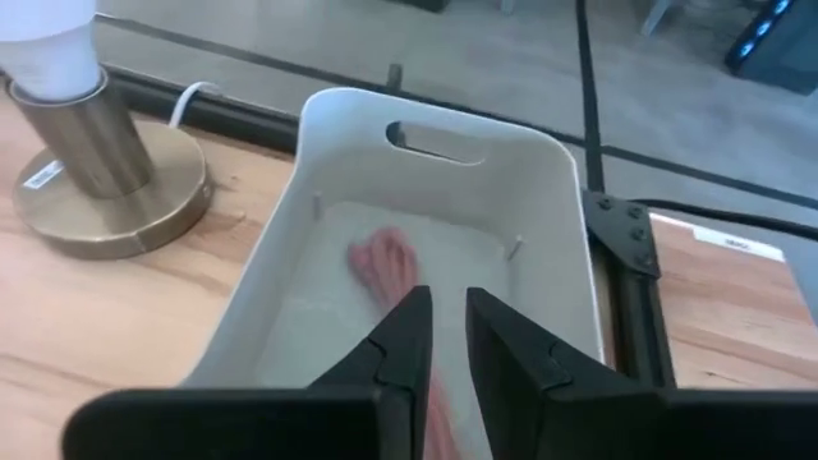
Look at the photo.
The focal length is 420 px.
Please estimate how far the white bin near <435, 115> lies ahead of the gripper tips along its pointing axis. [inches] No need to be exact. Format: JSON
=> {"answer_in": 5}
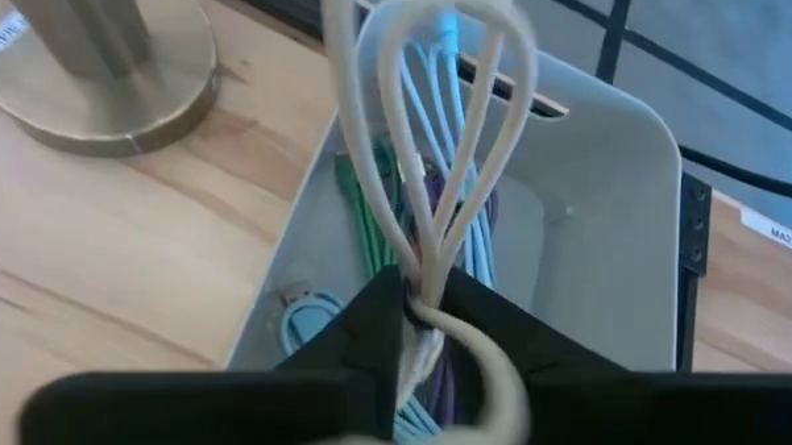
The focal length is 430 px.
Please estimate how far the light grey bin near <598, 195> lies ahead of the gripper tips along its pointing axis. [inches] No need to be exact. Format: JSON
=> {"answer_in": 4}
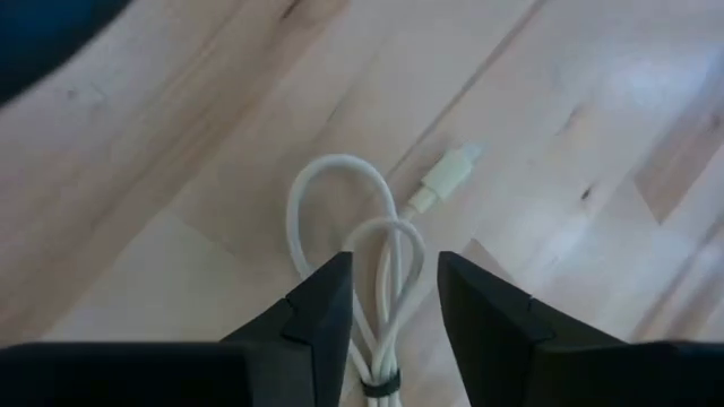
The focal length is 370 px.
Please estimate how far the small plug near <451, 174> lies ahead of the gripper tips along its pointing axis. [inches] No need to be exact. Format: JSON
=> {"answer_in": 1}
